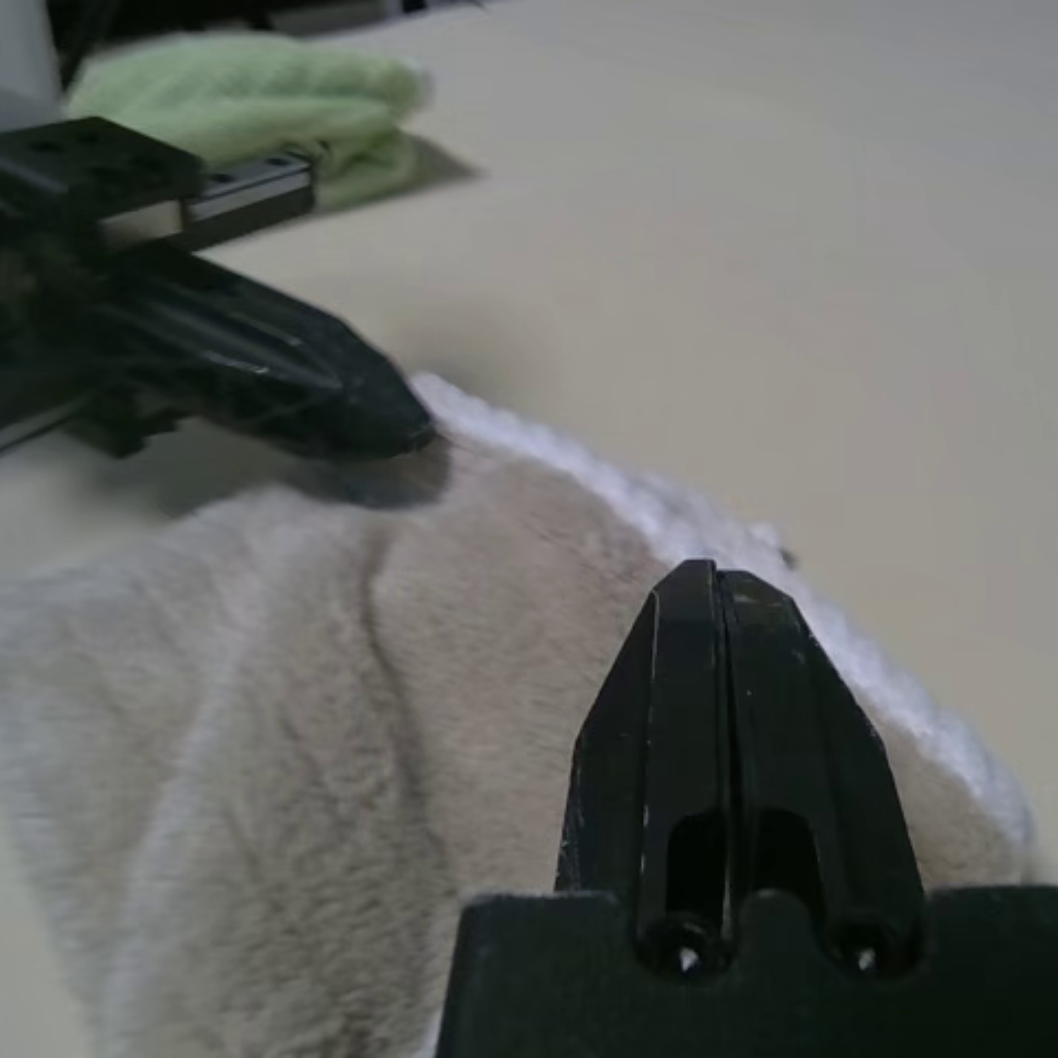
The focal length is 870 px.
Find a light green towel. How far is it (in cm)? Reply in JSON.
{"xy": [232, 98], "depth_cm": 37.5}
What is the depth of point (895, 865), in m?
0.07
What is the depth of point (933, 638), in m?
0.21
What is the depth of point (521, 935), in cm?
6.4
